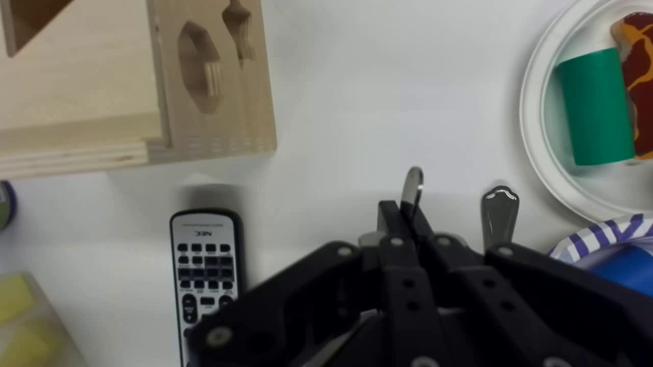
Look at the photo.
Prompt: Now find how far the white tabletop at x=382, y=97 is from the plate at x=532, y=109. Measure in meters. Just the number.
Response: 0.090

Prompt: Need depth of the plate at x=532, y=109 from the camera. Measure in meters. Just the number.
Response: 0.222

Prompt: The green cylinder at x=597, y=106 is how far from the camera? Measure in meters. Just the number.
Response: 0.204

